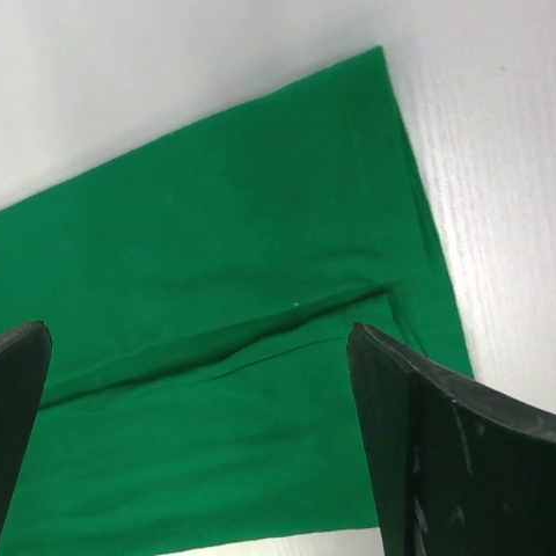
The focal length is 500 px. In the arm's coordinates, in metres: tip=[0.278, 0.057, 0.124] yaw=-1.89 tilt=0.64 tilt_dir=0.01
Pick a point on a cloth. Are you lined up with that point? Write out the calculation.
Cloth: at (200, 263)
Going straight down, the gripper lands at: (252, 253)
Error right in the picture ≈ -0.028 m
Error up in the picture ≈ -0.006 m
Picture right, in the arm's axes = (cos(yaw), sin(yaw)) = (cos(-1.89), sin(-1.89)) = (-0.314, -0.949)
Picture up, in the arm's axes = (-sin(yaw), cos(yaw)) = (0.949, -0.314)
Move = error right × picture right + error up × picture up = -0.028 × (-0.314, -0.949) + (-0.006) × (0.949, -0.314) = (0.003, 0.028) m
Goal = tip + move = (0.278, 0.057) + (0.003, 0.028) = (0.281, 0.085) m
Distance to move = √(0.003² + 0.028²) = 0.028 m
Lined up (within 0.02 m)? 0.028 ≥ 0.02, so no
